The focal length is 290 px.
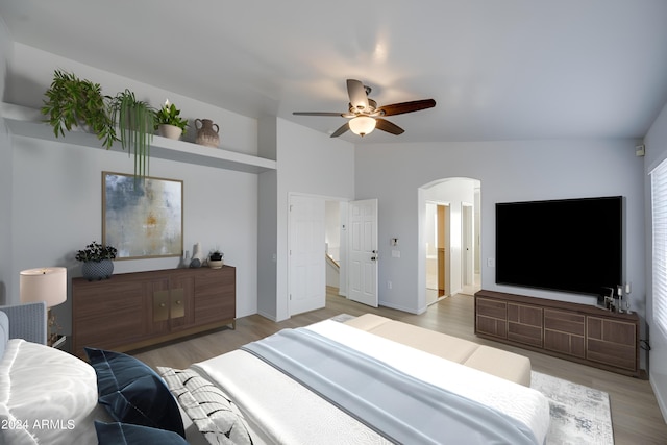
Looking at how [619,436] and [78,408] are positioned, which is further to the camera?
[619,436]

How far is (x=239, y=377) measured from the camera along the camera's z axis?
164 centimetres

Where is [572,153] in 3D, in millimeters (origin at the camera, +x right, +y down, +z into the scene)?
(2769, -796, 3352)

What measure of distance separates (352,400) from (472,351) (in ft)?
3.85

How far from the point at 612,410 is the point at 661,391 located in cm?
44

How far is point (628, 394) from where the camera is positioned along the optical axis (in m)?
2.51

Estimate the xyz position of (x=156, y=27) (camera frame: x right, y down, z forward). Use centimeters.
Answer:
(-141, -155, 231)

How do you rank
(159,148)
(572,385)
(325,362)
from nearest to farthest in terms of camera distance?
1. (325,362)
2. (572,385)
3. (159,148)

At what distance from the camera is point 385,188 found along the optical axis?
5.12 meters

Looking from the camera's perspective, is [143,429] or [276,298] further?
[276,298]

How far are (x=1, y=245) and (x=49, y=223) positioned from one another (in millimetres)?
554

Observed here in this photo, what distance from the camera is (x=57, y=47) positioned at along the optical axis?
278 cm

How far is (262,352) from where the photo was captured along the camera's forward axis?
6.37 feet

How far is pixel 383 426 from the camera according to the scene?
1.26m

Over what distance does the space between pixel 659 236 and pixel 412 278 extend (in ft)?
9.34

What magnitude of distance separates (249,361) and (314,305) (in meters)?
3.12

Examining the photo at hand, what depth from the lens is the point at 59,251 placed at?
3.02 meters

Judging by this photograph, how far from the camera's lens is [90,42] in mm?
2625

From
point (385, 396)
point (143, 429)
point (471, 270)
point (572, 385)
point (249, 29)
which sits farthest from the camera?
point (471, 270)

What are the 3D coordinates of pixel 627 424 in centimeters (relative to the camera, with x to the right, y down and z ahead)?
(218, 150, 214)

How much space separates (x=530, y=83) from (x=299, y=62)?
1863 millimetres

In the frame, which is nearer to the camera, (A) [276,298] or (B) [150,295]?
(B) [150,295]

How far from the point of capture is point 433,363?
72.1 inches
